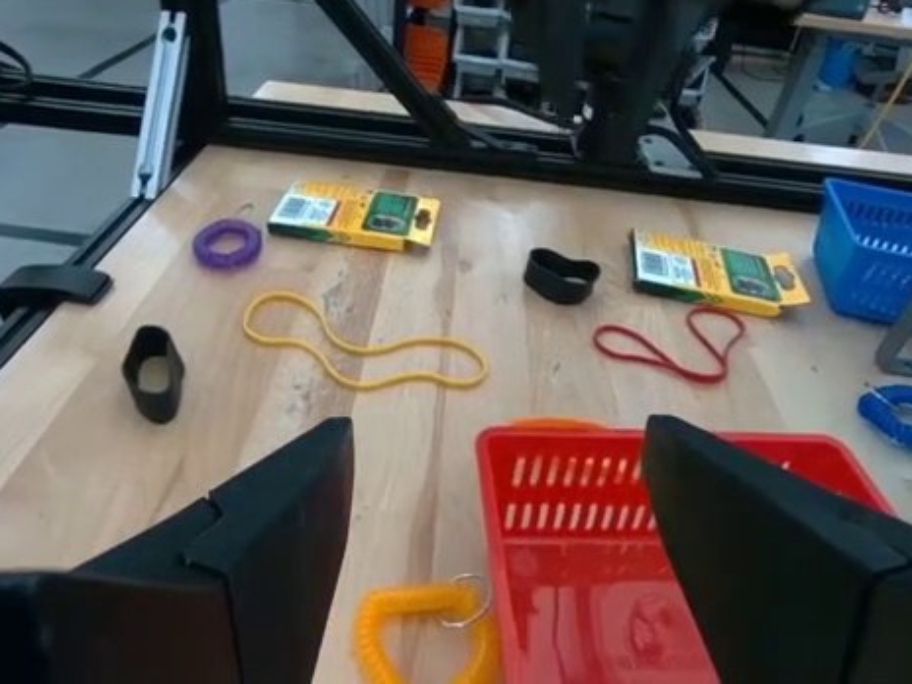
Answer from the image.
The axial distance from the jaws to the red basket at 596,622 is 10 cm.
Compared with the jaws, the red basket at 596,622 is off to the right.
To point right at the red basket at 596,622, the image-frame shift for the gripper is down.
